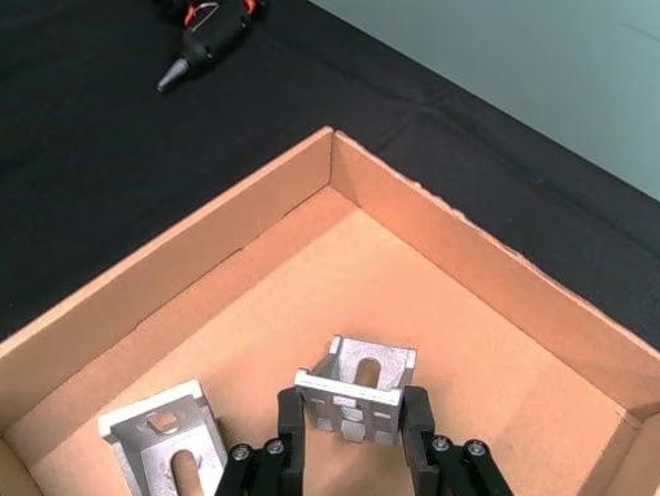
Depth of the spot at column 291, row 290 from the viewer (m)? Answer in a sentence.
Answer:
The spot at column 291, row 290 lies at roughly 0.253 m from the camera.
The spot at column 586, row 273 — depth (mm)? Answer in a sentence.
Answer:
The distance from the camera to the spot at column 586, row 273 is 272 mm.
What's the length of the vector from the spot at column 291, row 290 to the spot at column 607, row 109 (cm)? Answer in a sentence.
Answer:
Between the spot at column 291, row 290 and the spot at column 607, row 109, the distance is 49.1 cm.
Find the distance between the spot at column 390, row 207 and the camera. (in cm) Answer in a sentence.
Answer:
From where the picture was taken, the spot at column 390, row 207 is about 26.4 cm away.
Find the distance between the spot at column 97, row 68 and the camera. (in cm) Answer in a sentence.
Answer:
The spot at column 97, row 68 appears at a camera distance of 34.3 cm.
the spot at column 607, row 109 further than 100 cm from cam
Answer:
no
